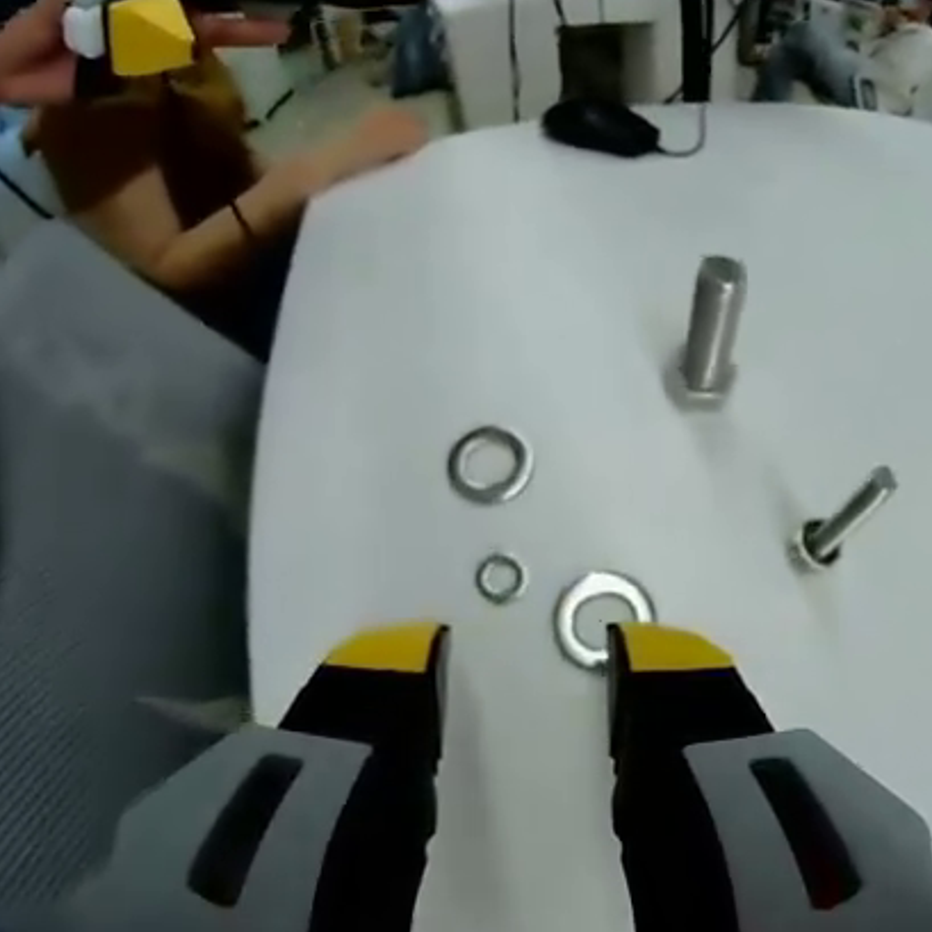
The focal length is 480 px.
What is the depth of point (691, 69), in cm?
59.6
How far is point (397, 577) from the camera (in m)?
0.18
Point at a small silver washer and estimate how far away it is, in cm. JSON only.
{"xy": [504, 488], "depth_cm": 19.3}
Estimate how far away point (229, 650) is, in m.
0.20
